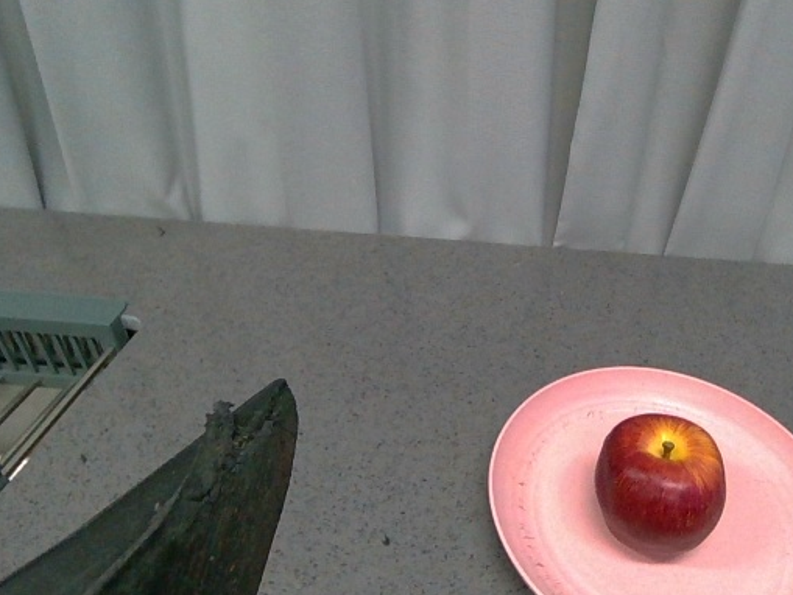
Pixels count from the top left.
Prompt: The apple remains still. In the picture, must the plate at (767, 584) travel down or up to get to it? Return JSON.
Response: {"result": "up"}

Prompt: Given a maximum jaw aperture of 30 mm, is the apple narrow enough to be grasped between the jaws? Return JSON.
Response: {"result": false}

